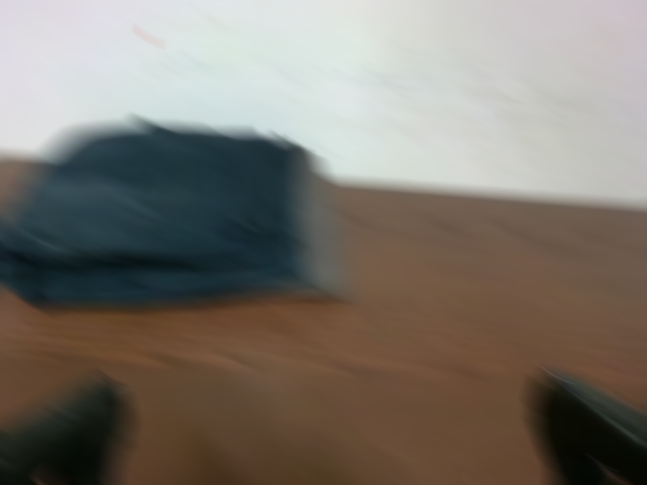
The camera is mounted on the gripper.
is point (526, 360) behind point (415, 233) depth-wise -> No.
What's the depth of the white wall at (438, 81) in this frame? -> 539 millimetres.
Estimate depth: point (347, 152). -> 588 millimetres.
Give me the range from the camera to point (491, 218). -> 561 millimetres.
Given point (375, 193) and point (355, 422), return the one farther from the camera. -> Point (375, 193).
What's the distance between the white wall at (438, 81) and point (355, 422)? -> 424 millimetres.
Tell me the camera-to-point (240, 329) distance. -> 351 millimetres.
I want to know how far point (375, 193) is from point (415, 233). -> 108 millimetres.
